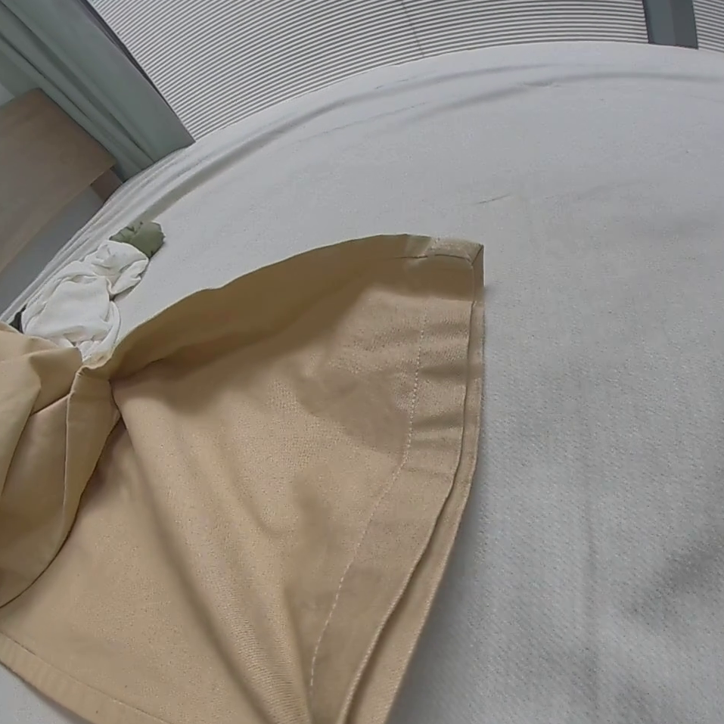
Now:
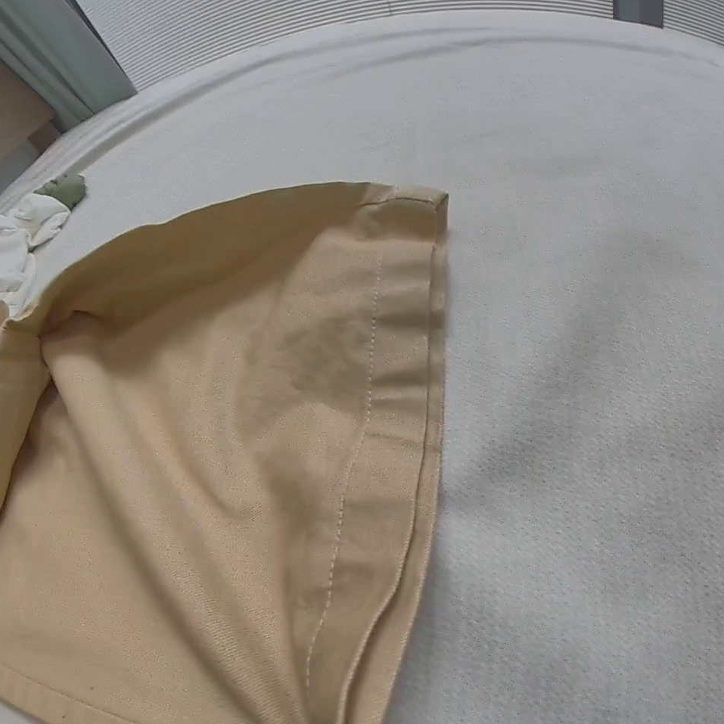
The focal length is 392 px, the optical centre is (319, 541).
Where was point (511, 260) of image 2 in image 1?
[659, 341]
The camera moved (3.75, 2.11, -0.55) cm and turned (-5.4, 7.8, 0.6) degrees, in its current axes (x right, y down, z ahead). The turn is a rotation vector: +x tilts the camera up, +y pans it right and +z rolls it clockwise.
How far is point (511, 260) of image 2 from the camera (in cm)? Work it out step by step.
Same point in image 1: (659, 341)
Lens distortion: too large to triangulate
Depth by eye ≈ 12.1 cm
